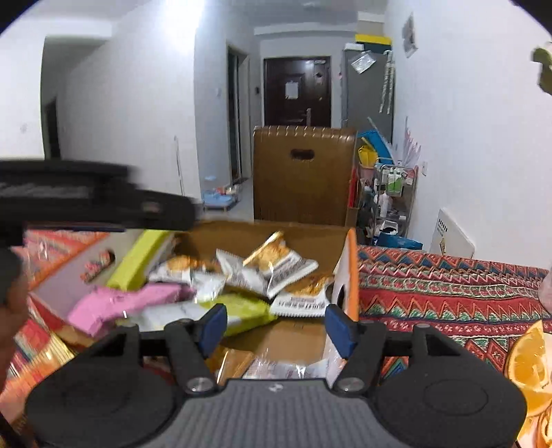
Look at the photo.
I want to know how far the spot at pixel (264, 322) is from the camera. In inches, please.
About 9.7 inches from the camera.
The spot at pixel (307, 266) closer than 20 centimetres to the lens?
nope
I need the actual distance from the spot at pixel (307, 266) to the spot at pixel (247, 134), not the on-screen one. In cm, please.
They're about 390.7 centimetres apart.
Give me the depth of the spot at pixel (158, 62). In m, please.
1.984 metres from the camera.
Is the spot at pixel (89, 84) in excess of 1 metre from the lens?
yep
